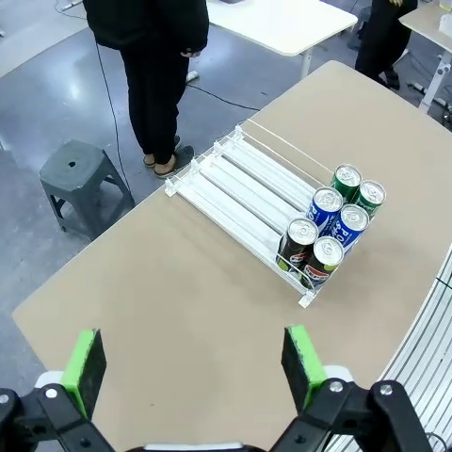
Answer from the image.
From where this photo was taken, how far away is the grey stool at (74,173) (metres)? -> around 1.374 metres
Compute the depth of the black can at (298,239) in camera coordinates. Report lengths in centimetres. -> around 52.3 centimetres
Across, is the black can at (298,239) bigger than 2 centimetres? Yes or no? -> yes
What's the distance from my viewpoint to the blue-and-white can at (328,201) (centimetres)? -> around 53.4 centimetres
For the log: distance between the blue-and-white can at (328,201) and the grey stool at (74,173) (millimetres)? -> around 1131 millimetres
